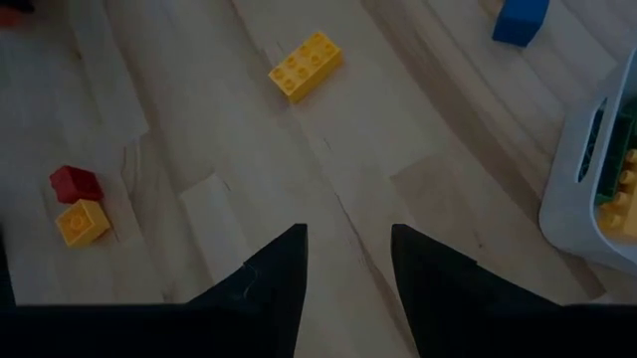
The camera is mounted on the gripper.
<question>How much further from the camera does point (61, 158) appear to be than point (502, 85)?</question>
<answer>About 7.0 cm</answer>
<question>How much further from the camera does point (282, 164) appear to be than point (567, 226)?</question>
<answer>About 9.7 cm</answer>
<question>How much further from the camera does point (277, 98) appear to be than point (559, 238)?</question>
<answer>About 9.3 cm</answer>
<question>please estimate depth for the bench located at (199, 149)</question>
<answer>About 31.8 cm</answer>
